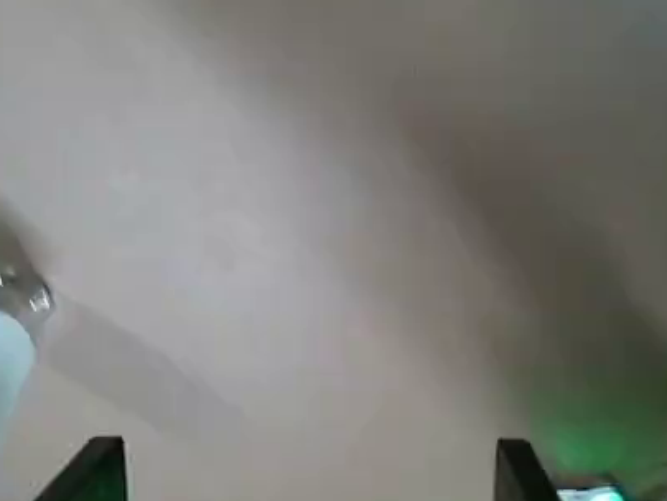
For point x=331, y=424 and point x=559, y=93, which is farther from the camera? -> point x=331, y=424
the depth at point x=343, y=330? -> about 555 mm
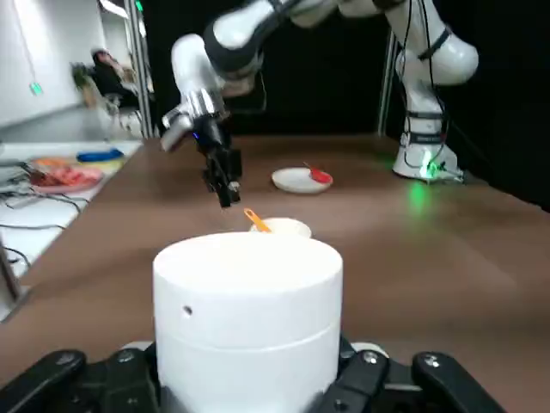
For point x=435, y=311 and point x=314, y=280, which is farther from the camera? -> point x=435, y=311
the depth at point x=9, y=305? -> about 495 mm
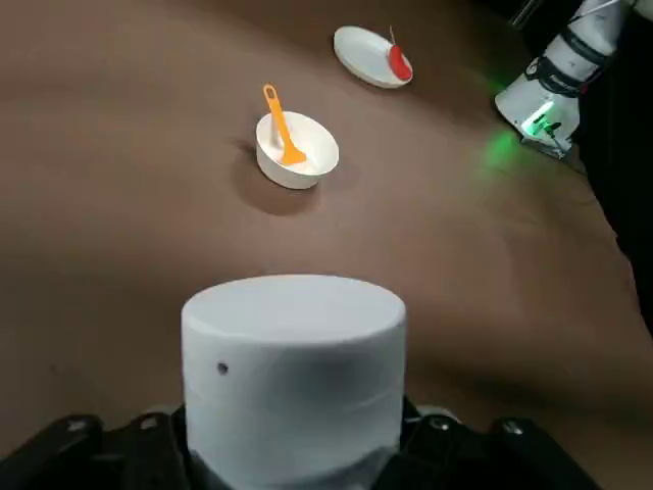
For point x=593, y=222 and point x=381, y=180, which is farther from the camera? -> point x=593, y=222
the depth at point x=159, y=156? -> about 492 mm
